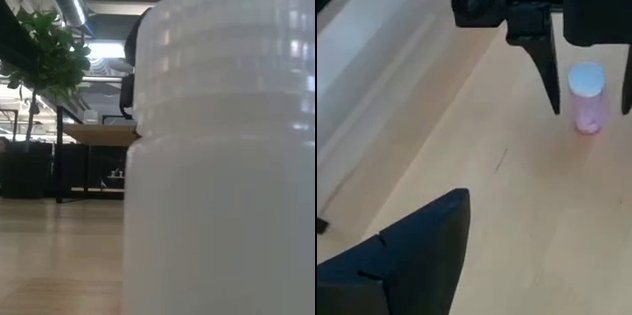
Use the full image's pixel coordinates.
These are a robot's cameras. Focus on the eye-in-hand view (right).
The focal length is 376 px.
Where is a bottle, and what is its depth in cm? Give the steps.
Position in the image: (589, 118)
Edges: (571, 100), (603, 96)
Apparent size = √((603 - 571)² + (100 - 96)²) = 32 px
Actual size ≈ 2.3 cm
Depth = focal length · actual size / apparent size = 376 · 2.3 / 32 = 27.0 cm
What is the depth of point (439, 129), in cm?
34.1
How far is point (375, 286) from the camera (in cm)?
5.8
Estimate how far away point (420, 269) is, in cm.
7.3
